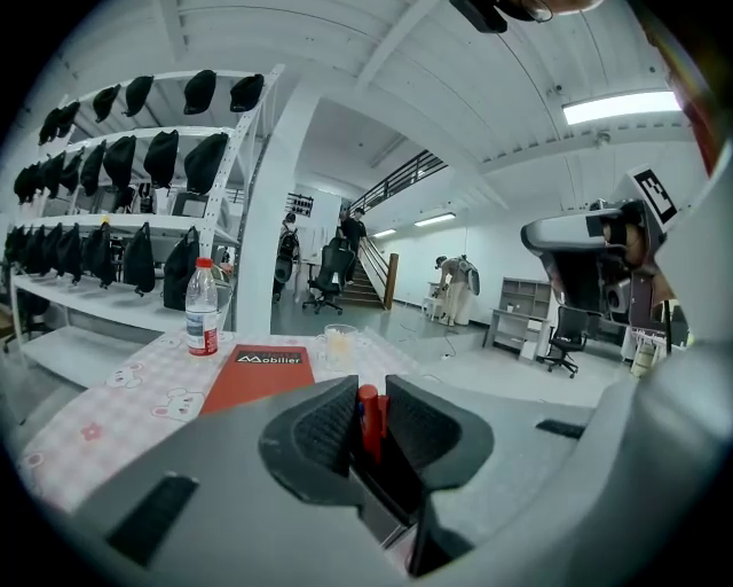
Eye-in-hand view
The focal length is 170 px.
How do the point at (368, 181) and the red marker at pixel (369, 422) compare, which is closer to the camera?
It looks like the red marker at pixel (369, 422) is nearer.
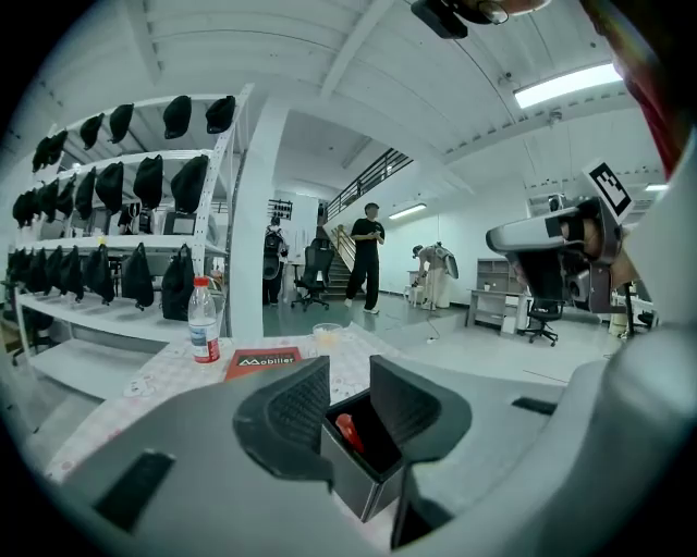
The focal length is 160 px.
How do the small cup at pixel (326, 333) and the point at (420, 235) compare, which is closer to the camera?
It looks like the small cup at pixel (326, 333) is nearer.
